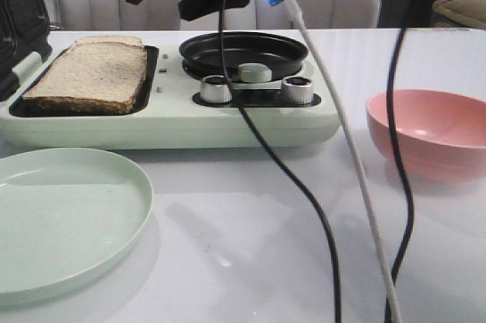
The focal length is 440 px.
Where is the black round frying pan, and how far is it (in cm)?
(226, 52), 64.0 cm
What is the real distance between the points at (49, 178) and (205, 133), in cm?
15.7
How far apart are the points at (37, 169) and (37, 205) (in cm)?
5.9
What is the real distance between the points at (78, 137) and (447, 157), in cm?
33.1
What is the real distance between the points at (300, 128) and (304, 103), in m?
0.031
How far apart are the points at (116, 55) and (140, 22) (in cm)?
135.1
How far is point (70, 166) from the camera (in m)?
0.434
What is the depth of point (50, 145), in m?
0.432
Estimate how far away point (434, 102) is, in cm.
47.5
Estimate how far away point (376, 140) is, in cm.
41.4
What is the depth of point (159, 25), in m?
1.794
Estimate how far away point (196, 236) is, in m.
0.356
